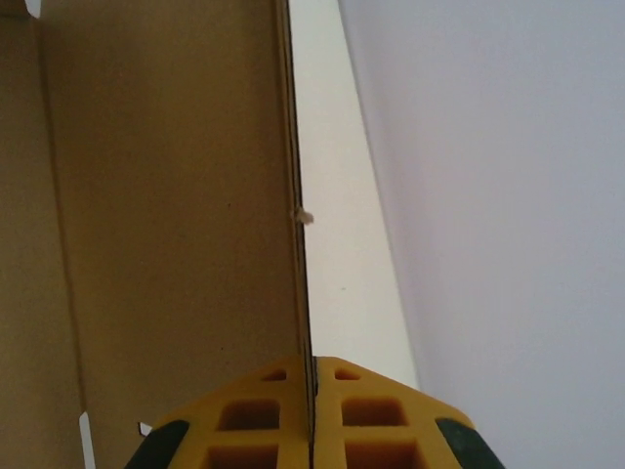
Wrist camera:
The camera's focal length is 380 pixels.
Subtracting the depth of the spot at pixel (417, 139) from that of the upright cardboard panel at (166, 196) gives -32.1cm.
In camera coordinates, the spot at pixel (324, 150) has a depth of 33.2cm.
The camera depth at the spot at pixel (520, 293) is 42.4cm.
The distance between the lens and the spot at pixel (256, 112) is 10.0cm.
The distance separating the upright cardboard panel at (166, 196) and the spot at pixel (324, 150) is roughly 22.7cm.
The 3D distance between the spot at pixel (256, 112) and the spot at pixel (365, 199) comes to 30.0cm.
